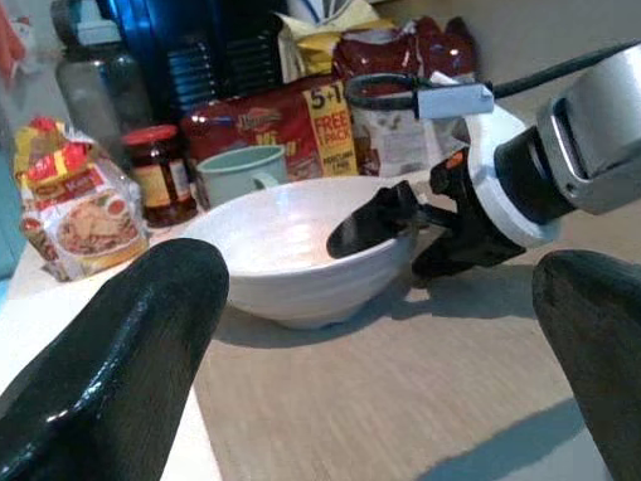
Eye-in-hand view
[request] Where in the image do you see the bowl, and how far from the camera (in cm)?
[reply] column 294, row 256, 38.1 centimeters
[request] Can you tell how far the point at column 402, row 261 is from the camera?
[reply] 28.9 centimeters
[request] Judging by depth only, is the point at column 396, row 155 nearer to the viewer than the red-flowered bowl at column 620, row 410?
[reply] I can't see the red-flowered bowl here.
